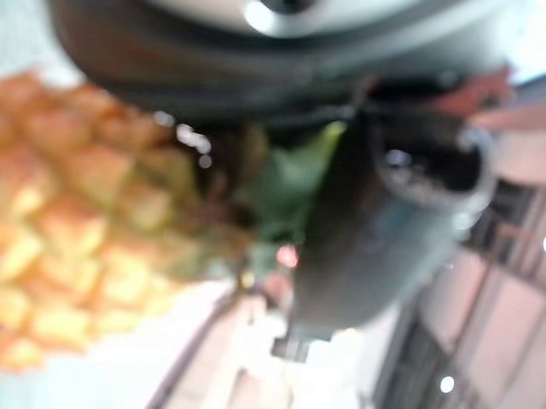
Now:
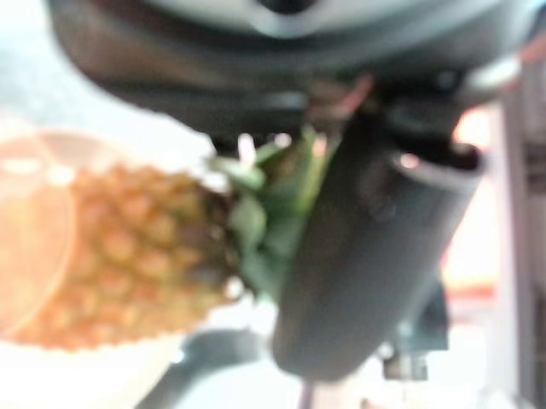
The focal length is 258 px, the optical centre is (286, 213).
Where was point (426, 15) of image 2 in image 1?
on the gripper
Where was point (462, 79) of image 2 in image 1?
on the gripper
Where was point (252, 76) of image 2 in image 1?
on the gripper
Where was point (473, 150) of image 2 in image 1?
on the gripper
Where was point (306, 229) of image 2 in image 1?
on the gripper
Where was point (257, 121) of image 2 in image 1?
on the gripper
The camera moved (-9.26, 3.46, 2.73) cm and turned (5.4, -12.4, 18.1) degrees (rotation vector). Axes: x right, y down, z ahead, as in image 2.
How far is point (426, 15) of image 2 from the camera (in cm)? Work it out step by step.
Same point in image 1: it moves with the camera, so can't triangulate
Depth: about 3.7 cm
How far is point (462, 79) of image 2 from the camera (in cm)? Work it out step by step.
Same point in image 1: it moves with the camera, so can't triangulate
Depth: about 4.6 cm
